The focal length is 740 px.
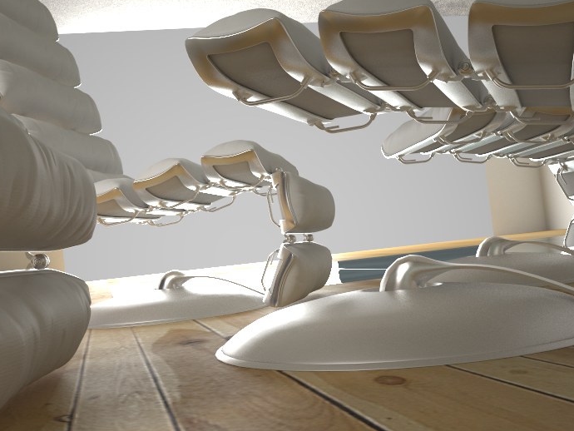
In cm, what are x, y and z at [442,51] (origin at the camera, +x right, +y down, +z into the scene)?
(17, -18, 81)

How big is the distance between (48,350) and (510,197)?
26.1ft

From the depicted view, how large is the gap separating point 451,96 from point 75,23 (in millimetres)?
6484

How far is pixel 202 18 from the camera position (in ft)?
23.8

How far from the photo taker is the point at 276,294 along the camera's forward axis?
1.56m

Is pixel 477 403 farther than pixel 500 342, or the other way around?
pixel 500 342

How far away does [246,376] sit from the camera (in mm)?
832

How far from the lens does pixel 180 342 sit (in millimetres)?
1229

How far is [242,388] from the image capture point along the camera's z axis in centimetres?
76

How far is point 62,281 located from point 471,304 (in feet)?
1.71

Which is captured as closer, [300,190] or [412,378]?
[412,378]

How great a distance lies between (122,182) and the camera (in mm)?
1684

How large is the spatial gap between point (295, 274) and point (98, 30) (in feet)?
20.5

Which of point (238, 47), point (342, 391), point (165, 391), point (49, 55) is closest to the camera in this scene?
point (342, 391)

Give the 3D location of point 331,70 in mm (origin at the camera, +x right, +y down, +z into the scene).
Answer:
(56, -183, 937)

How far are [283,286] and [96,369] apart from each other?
62 cm

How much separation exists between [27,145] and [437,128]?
45.5 inches

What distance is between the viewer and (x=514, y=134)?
5.73 ft

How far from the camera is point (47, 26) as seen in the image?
85.9 inches

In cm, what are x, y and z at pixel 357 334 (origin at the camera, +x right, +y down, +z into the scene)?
(8, 14, 85)

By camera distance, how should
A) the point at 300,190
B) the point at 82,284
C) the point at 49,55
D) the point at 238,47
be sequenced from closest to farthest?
the point at 238,47 < the point at 82,284 < the point at 300,190 < the point at 49,55

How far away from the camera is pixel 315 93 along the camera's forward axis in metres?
1.06

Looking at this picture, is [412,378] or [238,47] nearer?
[412,378]
